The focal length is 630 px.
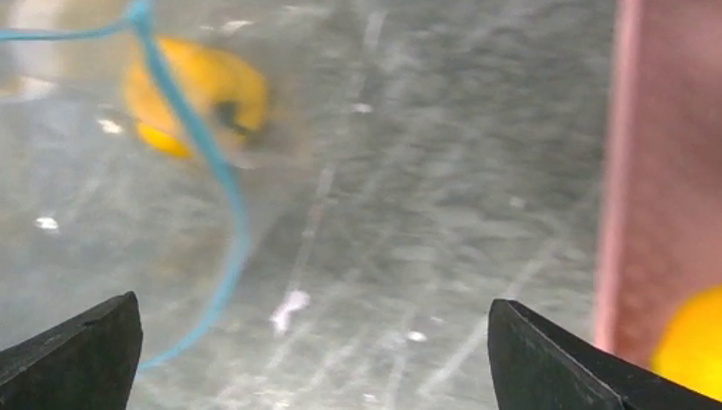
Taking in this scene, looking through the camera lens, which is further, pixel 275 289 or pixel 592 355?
pixel 275 289

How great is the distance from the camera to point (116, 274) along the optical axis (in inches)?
17.40

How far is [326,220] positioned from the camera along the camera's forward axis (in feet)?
1.285

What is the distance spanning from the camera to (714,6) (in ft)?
1.082

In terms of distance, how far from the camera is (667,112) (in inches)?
13.02

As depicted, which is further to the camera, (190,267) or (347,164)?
(190,267)

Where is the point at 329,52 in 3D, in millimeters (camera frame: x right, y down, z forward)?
(-21, -97, 407)

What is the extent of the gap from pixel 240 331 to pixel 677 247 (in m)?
0.259

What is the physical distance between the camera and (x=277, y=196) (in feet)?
1.332

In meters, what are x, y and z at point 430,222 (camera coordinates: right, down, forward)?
(0.040, 0.010, 0.369)

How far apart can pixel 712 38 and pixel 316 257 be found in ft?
0.807

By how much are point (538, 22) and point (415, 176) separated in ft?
0.362

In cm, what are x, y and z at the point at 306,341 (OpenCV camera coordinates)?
(-3.5, 8.5, 38.6)

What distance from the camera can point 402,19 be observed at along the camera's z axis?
392mm

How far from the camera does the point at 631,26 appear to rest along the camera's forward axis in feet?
0.870

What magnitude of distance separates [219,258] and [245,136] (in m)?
0.082

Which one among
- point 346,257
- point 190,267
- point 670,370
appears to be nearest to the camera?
point 670,370

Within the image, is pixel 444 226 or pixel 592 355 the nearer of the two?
pixel 592 355

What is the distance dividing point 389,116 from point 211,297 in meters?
0.166

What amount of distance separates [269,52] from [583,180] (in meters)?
0.216

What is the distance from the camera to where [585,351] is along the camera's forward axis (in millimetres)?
103

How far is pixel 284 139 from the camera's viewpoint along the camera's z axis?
409 mm

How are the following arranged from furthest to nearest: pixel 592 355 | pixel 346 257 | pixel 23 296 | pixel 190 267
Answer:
1. pixel 23 296
2. pixel 190 267
3. pixel 346 257
4. pixel 592 355
